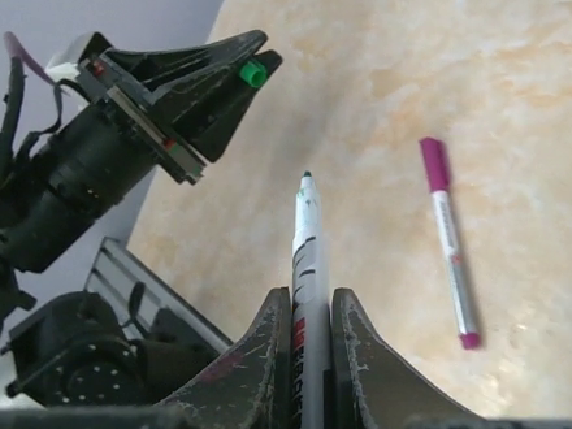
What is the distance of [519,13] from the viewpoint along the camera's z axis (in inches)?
13.82

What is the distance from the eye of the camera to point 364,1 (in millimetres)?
476

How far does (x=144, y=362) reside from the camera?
44.5cm

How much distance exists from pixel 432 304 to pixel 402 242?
0.165ft

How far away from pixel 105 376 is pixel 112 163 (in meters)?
0.15

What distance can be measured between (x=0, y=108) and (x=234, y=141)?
272 millimetres

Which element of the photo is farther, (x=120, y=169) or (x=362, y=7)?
(x=362, y=7)

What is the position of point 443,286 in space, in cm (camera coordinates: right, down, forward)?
(9.7, 4.4, 33.8)

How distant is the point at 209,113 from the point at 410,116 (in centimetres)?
14.3

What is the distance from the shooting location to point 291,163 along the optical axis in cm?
49.0

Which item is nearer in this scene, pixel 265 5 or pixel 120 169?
pixel 120 169

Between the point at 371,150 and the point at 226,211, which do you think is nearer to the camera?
the point at 371,150

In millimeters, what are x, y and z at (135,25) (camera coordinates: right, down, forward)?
(-179, -228, 697)

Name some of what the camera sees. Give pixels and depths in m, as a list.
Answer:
- pink pen (450, 251): 0.330 m
- white marker (308, 230): 0.164 m

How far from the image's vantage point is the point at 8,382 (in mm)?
389

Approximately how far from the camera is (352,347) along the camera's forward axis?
9.6cm

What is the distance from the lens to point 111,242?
2.394ft

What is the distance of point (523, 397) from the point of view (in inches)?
11.10
